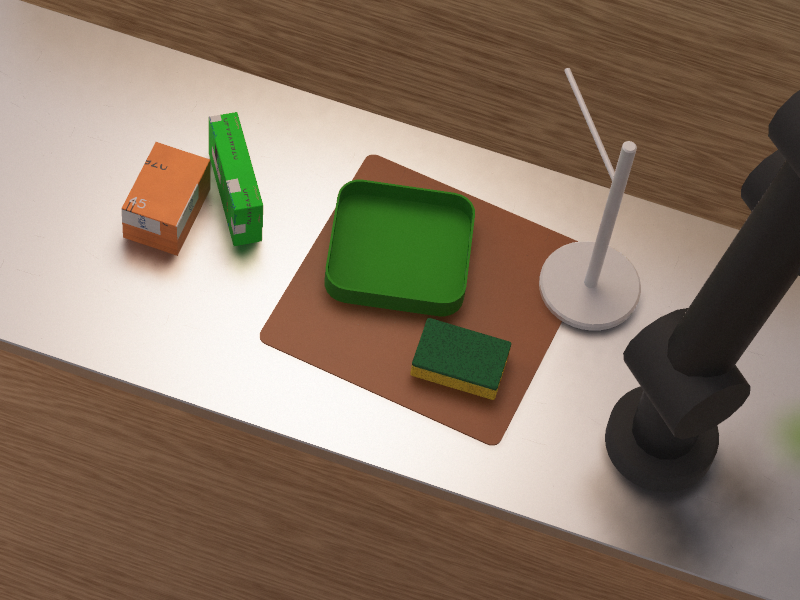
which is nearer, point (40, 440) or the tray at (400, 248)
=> In this photo, of point (40, 440) and the tray at (400, 248), the one closer to the camera is the tray at (400, 248).
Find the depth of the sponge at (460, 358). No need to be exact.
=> The z-distance from the camera to the sponge at (460, 358) is 271 cm.
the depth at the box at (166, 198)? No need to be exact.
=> Looking through the camera, the box at (166, 198) is about 277 cm away.
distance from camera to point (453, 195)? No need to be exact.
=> Point (453, 195) sits 285 cm from the camera.
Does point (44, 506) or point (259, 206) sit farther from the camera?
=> Depth comparison of point (44, 506) and point (259, 206): the farther is point (44, 506).
